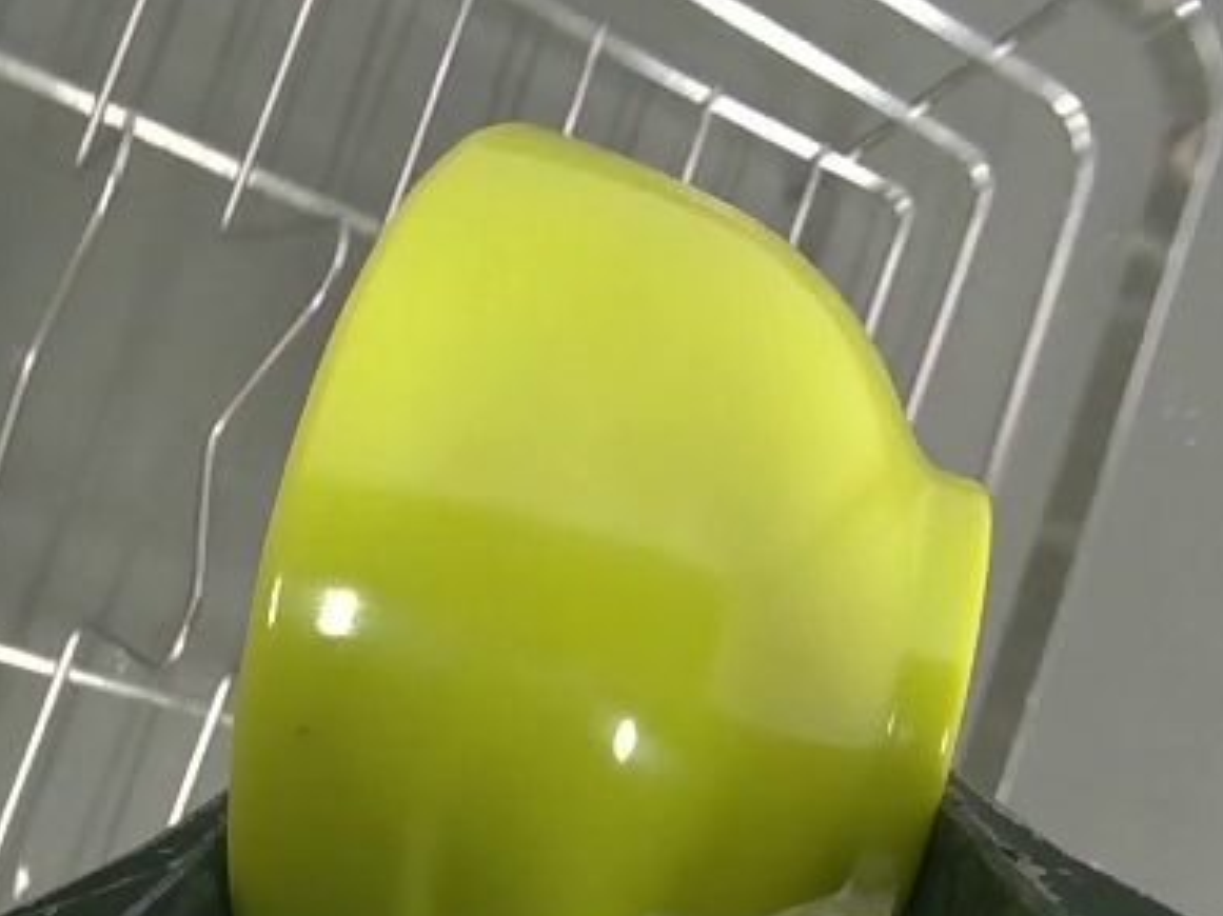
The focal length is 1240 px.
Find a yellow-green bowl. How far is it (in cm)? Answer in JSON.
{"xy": [614, 642], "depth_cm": 10.1}
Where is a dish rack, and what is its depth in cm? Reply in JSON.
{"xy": [30, 137], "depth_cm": 25.9}
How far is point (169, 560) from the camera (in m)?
0.276
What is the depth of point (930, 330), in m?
0.344
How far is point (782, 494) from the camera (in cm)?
11.0
